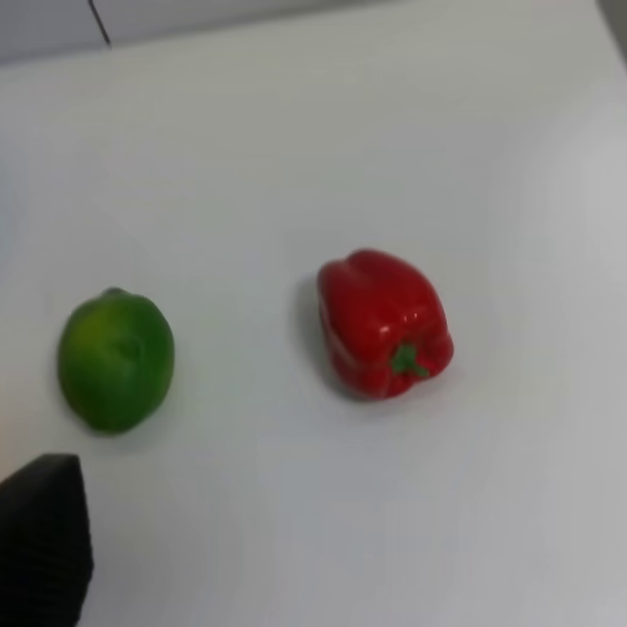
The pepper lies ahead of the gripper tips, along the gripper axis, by 300mm.
